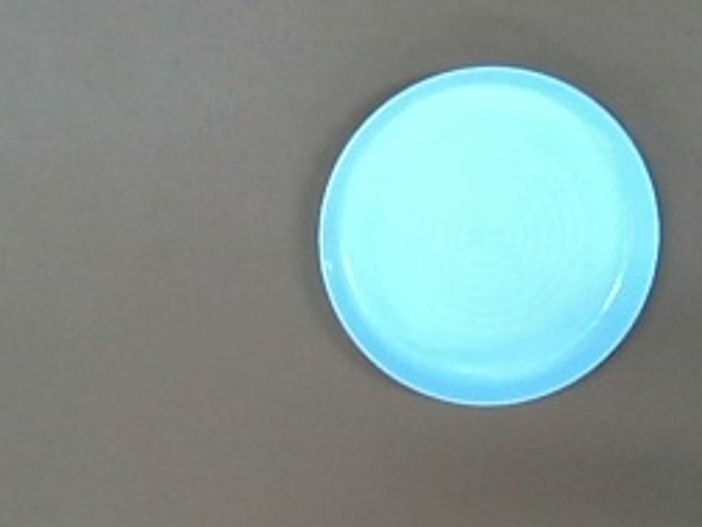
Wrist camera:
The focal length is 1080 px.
What's the light blue plate seen at (488, 221)'s width?

183 mm

Depth of the light blue plate seen at (488, 221) from the viewer?

603 mm

